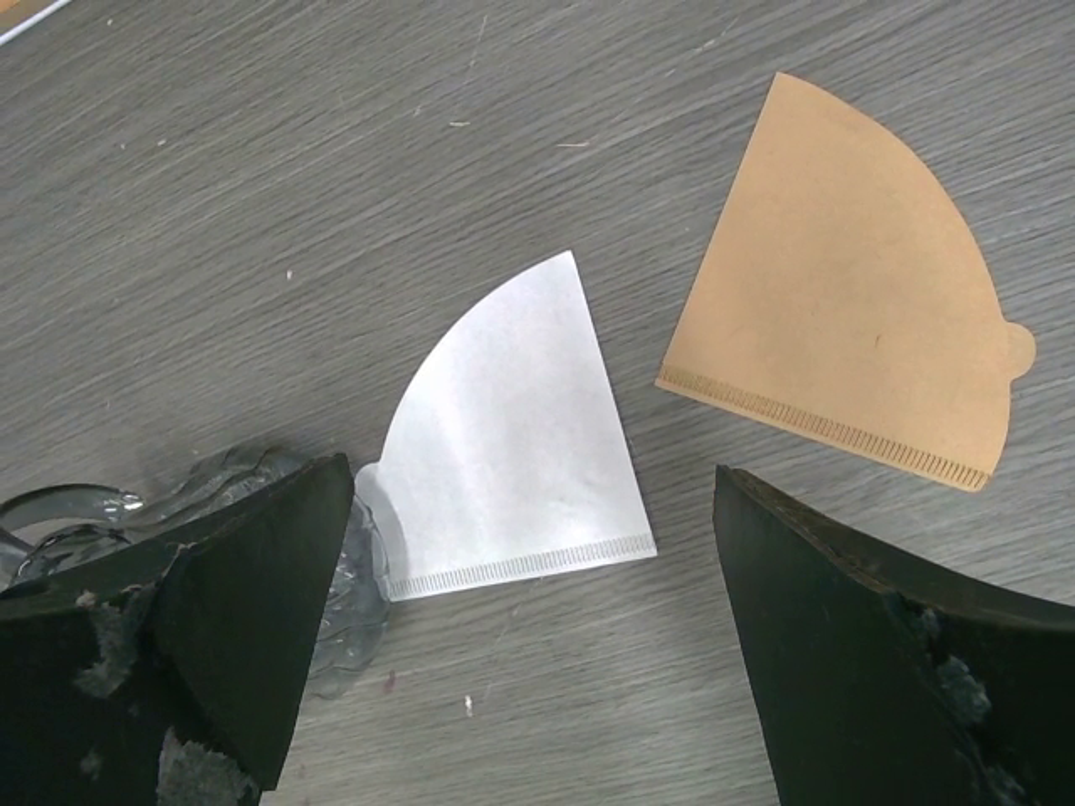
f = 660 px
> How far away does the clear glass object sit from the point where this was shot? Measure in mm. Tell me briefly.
The clear glass object sits about 243 millimeters away.
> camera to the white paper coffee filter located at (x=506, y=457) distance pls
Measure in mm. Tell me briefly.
The camera is 257 millimeters from the white paper coffee filter located at (x=506, y=457).
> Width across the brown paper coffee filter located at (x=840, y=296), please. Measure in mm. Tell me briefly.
About 111 millimeters.
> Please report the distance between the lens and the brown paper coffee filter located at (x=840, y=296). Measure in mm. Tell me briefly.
Approximately 227 millimeters.
